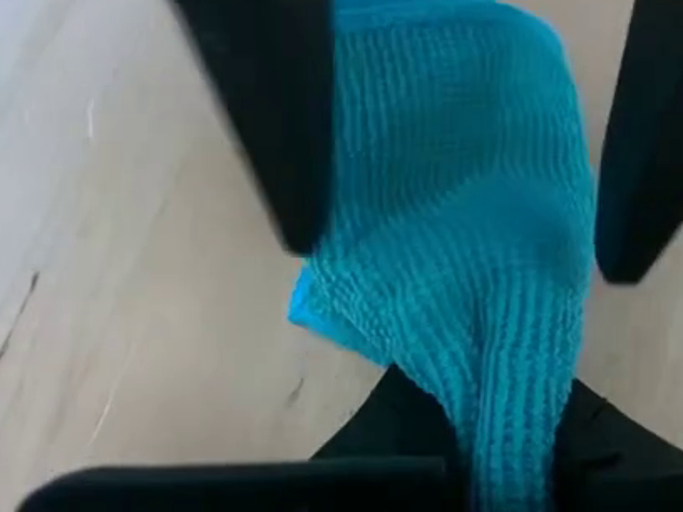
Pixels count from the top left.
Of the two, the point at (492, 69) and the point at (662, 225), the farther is the point at (492, 69).
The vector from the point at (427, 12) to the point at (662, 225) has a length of six centimetres.
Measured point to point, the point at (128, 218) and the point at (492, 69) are eight centimetres apart.
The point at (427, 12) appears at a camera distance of ten centimetres.
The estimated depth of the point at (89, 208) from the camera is twelve centimetres.
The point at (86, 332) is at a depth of twelve centimetres.
